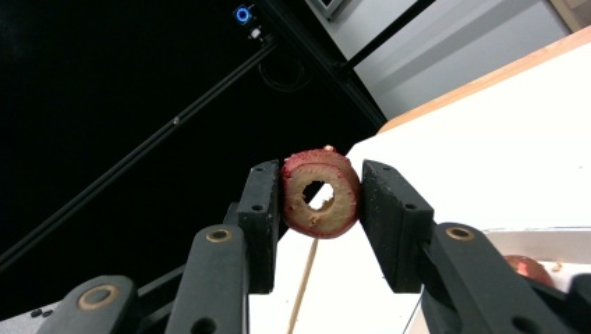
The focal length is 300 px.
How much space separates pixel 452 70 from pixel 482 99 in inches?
49.20

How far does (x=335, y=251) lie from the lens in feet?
1.089

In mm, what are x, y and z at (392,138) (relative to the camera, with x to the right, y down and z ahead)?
(153, -44, 476)

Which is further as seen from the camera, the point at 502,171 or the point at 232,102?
the point at 232,102

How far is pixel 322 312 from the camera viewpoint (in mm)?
264

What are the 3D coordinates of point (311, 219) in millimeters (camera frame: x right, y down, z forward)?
(5, 16, 92)

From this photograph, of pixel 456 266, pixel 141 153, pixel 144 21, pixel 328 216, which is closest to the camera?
pixel 456 266

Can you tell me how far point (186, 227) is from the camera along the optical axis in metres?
1.146

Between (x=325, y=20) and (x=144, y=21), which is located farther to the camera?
(x=325, y=20)

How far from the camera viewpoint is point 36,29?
3.375 ft

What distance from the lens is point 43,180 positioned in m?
0.971

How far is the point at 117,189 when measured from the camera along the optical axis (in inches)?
41.29

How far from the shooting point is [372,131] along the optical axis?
1506 mm

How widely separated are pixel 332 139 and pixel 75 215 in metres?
1.090

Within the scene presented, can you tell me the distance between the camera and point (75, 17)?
3.571 feet

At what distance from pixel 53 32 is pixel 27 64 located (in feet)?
0.477

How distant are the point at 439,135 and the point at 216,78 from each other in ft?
3.689
